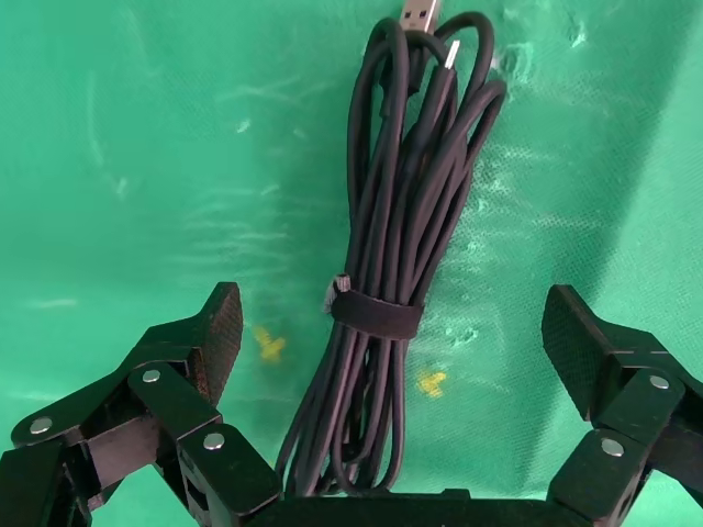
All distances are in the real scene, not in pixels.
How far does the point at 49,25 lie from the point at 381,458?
17.7 centimetres

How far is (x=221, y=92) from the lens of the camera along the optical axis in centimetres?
15.6

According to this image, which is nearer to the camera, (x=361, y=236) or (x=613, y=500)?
(x=613, y=500)

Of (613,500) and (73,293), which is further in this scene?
(73,293)

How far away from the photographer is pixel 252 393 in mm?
189

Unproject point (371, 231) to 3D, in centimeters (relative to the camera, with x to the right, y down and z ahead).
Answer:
(0.6, -0.9, 13.7)

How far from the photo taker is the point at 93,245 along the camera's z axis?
0.575ft

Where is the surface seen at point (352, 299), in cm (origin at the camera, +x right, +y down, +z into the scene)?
(0.0, 1.0, 13.9)

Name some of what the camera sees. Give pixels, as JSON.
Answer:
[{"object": "data cable", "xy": [395, 221]}]

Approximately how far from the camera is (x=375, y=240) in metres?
0.136

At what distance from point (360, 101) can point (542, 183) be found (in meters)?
0.066

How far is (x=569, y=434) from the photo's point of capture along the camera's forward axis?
0.592 ft

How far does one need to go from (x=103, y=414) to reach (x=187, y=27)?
117 millimetres

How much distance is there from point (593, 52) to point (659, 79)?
2.2 centimetres

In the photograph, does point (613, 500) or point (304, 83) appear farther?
point (304, 83)

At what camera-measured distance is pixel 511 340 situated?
0.564 feet

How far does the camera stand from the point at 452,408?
181 mm

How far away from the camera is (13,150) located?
0.549ft
